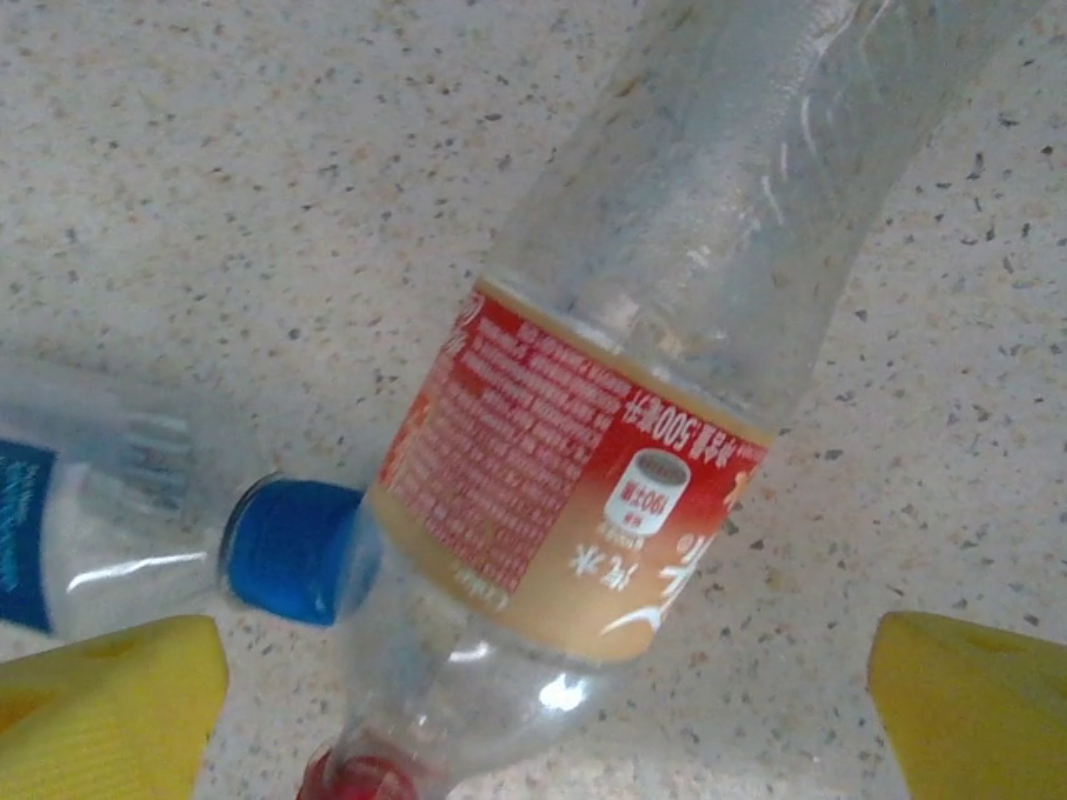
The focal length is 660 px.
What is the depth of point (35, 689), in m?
0.070
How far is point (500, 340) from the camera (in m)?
0.102
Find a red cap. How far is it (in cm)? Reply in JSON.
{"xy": [364, 775], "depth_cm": 13.6}
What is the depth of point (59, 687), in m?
0.069
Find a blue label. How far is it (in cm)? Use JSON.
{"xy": [24, 465], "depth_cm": 12.9}
